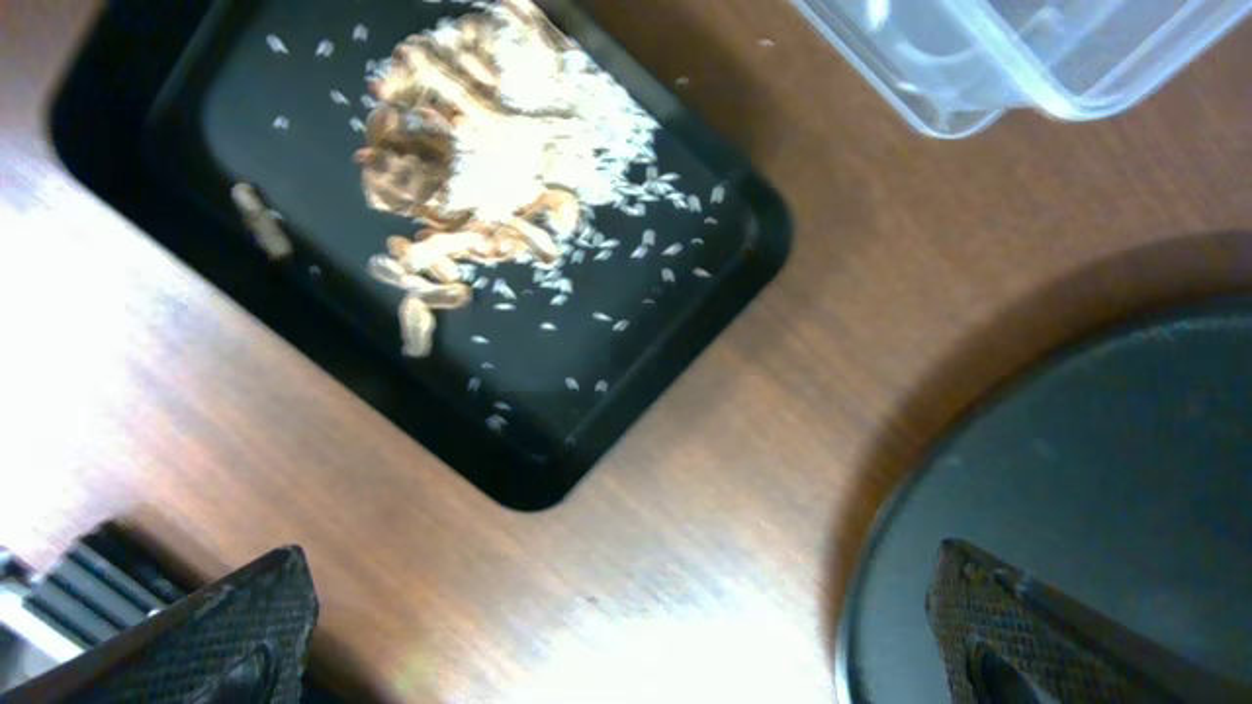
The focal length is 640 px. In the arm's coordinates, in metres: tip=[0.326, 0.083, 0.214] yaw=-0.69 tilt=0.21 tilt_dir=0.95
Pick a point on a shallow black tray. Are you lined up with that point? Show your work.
Shallow black tray: pixel (180, 87)
Where the gripper would land: (634, 310)
Error right in the picture ≈ -0.209 m
Error up in the picture ≈ 0.102 m
Picture right, in the arm's axes = (cos(yaw), sin(yaw)) = (cos(-0.69), sin(-0.69)) = (0.771, -0.637)
Picture up, in the arm's axes = (-sin(yaw), cos(yaw)) = (0.637, 0.771)
Move = error right * picture right + error up * picture up = -0.209 * (0.771, -0.637) + 0.102 * (0.637, 0.771) = (-0.096, 0.212) m
Target = tip + move = (0.326, 0.083) + (-0.096, 0.212) = (0.230, 0.295) m
Distance to move = sqrt((-0.096)^2 + 0.212^2) = 0.233 m
Lined up (within 0.02 m)? 0.233 >= 0.02, so no
